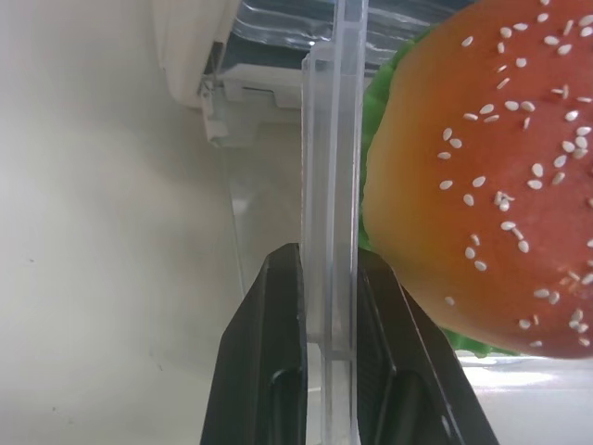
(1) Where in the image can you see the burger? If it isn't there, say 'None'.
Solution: (490, 186)
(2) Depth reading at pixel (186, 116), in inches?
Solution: 6
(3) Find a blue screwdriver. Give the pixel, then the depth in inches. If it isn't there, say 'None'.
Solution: None
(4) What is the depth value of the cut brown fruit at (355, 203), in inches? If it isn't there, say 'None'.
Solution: None
